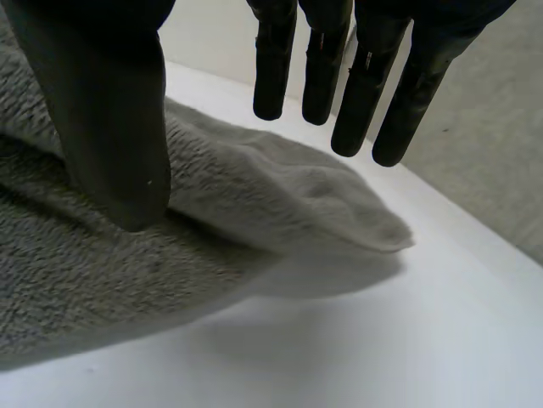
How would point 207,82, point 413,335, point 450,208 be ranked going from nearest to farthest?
point 413,335 → point 450,208 → point 207,82

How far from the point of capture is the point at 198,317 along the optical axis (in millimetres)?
171

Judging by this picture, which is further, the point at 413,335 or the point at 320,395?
the point at 413,335

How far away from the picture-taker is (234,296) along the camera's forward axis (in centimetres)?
19.2

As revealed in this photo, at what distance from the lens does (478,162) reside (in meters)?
0.570

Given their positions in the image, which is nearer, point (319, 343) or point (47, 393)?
point (47, 393)

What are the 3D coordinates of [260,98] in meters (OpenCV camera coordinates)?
(-0.004, -0.050, 0.162)

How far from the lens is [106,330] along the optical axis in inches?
5.69

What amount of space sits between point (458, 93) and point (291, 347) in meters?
0.610

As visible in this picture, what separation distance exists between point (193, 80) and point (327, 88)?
56.5cm

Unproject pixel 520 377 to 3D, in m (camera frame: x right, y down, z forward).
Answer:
(0.179, 0.125, 0.235)

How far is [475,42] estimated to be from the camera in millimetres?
588

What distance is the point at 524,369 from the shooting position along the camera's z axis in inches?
9.66

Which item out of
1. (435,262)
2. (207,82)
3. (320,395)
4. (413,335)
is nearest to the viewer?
(320,395)

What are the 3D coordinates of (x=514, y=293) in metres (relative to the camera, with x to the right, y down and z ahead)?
(0.265, 0.099, 0.356)

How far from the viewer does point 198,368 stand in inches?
5.85

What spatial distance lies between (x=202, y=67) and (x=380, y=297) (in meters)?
0.668

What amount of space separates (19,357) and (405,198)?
0.472m

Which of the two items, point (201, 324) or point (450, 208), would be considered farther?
point (450, 208)

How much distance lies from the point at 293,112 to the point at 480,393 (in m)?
0.605

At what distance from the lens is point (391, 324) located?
22.8 cm

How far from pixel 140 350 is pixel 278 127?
47.8cm

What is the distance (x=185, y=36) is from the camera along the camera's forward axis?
27.49 inches
